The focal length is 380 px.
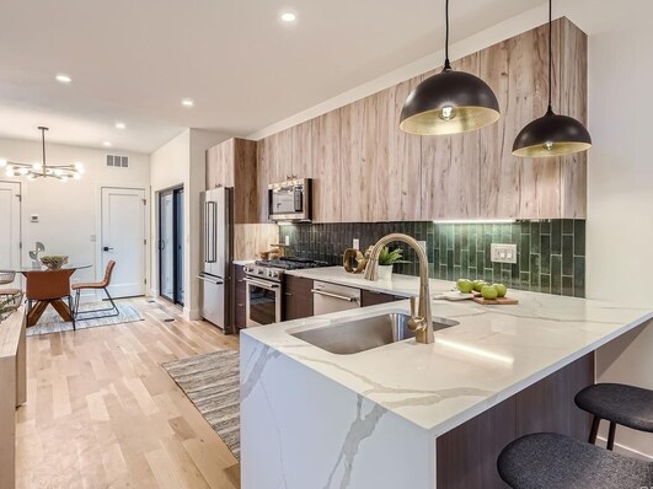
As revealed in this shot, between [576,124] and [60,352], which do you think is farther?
[60,352]

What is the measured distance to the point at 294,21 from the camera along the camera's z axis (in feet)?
8.25

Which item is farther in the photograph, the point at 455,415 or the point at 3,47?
the point at 3,47

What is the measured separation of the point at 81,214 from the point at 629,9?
24.5 feet

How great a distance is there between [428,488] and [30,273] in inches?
216

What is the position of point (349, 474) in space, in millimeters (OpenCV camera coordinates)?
(62, 608, 1009)

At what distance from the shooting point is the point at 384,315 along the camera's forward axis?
182cm

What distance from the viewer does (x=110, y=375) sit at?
3.40 metres

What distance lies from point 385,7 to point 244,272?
10.1 ft

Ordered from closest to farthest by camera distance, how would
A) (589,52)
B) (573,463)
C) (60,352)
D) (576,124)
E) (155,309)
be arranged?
(573,463) → (576,124) → (589,52) → (60,352) → (155,309)

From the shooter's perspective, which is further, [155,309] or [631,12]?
[155,309]

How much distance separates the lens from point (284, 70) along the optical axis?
130 inches

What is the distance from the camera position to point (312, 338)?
160cm

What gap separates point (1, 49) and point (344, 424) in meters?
3.77

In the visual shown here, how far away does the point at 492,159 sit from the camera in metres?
2.30

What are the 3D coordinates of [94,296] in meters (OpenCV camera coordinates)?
(-4.13, 0.93, 6.75)

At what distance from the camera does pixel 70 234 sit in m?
6.50

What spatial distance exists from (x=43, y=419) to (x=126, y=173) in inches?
209

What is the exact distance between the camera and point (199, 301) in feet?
17.9

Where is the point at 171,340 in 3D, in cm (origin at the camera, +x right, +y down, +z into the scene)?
(-181, 112, 444)

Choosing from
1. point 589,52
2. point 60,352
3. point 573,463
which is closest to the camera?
point 573,463

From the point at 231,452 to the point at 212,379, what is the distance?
44.6 inches

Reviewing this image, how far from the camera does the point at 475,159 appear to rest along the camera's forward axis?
2.39m
